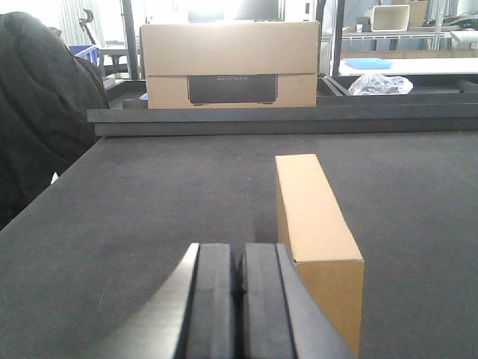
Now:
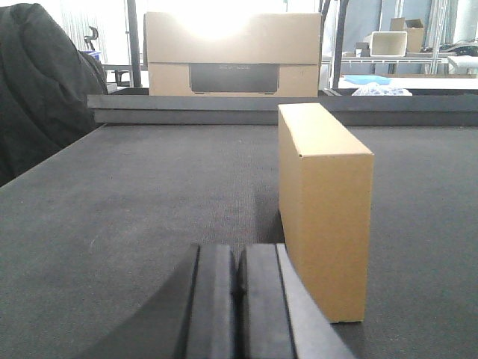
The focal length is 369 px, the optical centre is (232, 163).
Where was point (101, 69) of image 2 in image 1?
[99, 72]
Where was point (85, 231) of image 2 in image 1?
[94, 283]
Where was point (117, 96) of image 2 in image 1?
[117, 110]
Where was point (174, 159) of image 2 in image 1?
[175, 184]
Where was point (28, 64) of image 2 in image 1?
[25, 77]
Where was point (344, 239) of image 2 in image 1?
[338, 330]
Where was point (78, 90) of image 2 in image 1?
[77, 101]
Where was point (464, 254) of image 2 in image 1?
[452, 305]
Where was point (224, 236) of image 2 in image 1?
hidden
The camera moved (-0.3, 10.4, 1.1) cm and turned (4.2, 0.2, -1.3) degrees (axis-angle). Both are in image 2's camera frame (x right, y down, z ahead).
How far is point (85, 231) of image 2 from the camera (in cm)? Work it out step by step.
In image 1: (94, 283)
Lens distortion: small
Without the rotation = (94, 283) rotated by (-4.2, -0.2, 1.3) degrees = (86, 311)
Shift in y = 311 - 231 = 80 px
Pixels from centre = 311 - 163 = 148 px
Depth = (focal length · move down - pixels from centre · move ahead) / shift = (369 · 10.4 - 148 · 1.1) / 80 = (3837.6 - 162.8) / 80 = 3674.8 / 80 = 45.9 cm
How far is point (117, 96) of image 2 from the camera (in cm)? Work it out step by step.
In image 1: (117, 110)
Lens distortion: small
Without the rotation = (117, 110) rotated by (-4.2, -0.2, 1.3) degrees = (117, 135)
Shift in y = 135 - 96 = 39 px
Pixels from centre = 135 - 163 = -28 px
Depth = (focal length · move down - pixels from centre · move ahead) / shift = (369 · 10.4 - (-28) · 1.1) / 39 = (3837.6 - (-30.8)) / 39 = 3868.4 / 39 = 99.2 cm
